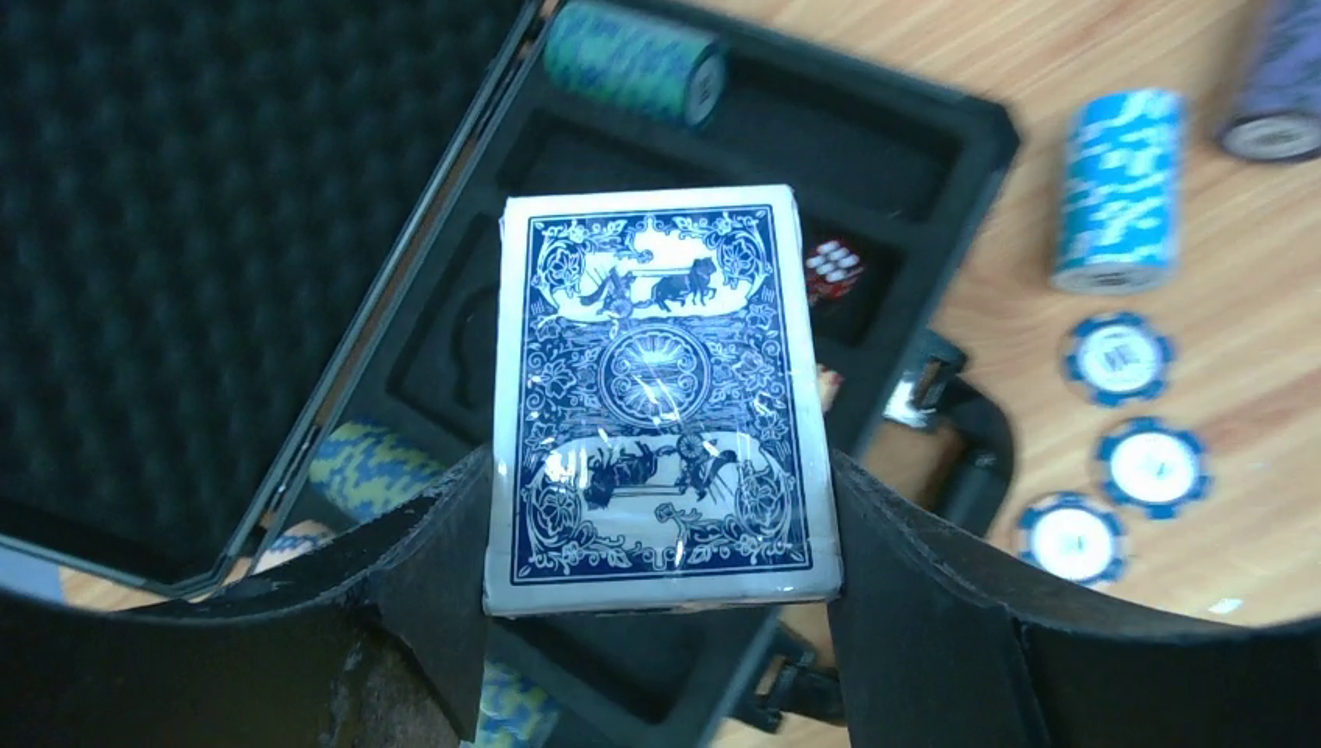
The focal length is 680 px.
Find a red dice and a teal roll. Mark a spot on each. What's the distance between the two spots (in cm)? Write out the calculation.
Red dice: at (832, 264), depth ≈ 25.8 cm
Teal roll: at (625, 58), depth ≈ 27.2 cm
Difference in the image plane ≈ 11.8 cm
Depth difference = 27.2 − 25.8 = 1.4 cm
Distance = √(difference in the image plane² + depth difference²) = √(11.8² + 1.4²) = 11.9 cm
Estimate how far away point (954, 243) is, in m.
0.24
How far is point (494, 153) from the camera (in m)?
0.30
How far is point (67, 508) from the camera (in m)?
0.28
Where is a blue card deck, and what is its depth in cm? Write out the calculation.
Location: (662, 502)
Opposite edges: (495, 408), (816, 392)
Size in the image = √((816 − 495)² + (408 − 392)²) = 321 px
True size ≈ 6.3 cm
Distance from the camera = focal length × true size ÷ size in the image = 680 × 6.3 ÷ 321 = 13.3 cm
